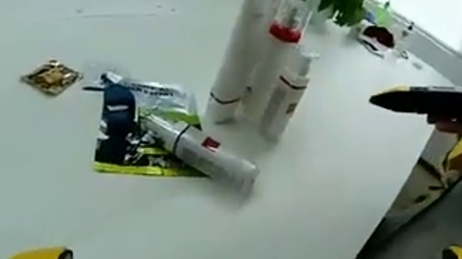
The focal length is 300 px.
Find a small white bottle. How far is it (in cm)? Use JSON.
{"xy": [291, 84], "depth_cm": 34.2}
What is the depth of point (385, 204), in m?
0.367
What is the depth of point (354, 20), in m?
1.105
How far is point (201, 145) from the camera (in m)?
0.283
